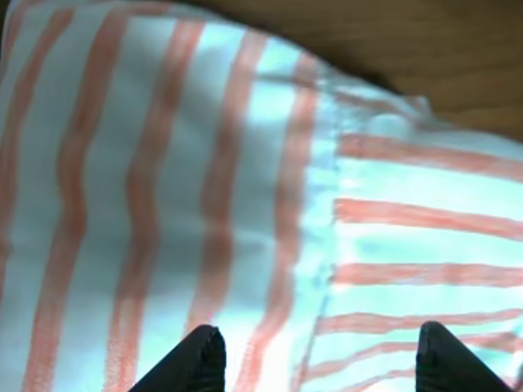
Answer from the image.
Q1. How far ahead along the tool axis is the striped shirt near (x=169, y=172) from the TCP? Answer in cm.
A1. 10.9 centimetres.

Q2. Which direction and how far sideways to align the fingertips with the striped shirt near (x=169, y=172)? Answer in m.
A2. 0.056 metres to the left.

